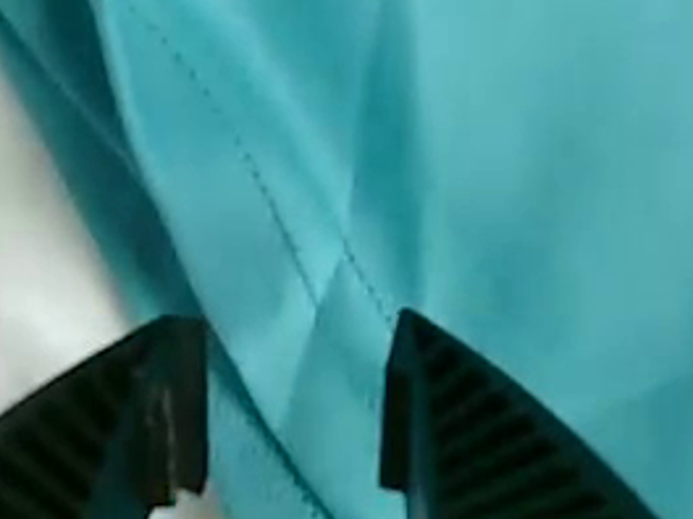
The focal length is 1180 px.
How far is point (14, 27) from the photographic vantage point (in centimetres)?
13.9

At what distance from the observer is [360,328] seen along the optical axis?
0.154 m

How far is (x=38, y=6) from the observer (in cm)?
13.8

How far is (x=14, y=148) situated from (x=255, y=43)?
0.034 meters

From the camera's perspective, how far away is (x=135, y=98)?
0.448 ft

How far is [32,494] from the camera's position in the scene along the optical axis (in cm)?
10.1

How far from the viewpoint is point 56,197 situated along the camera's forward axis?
0.151 metres

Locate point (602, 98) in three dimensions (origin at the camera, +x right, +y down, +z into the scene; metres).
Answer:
(0.031, -0.020, 0.148)

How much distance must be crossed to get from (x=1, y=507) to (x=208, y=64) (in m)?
0.062

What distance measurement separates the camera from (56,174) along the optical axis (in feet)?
0.491

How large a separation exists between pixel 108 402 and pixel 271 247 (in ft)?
0.130

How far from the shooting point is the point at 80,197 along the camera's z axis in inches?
5.93

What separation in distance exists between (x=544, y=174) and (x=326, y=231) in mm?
28

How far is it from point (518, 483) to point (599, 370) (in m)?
0.060

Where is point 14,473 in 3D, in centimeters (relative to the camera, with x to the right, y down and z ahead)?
(-2.9, 1.9, 10.3)

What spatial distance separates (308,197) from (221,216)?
0.011m

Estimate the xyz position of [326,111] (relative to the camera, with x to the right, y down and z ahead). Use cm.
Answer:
(-0.2, -1.8, 14.5)

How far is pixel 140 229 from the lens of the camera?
0.153 metres
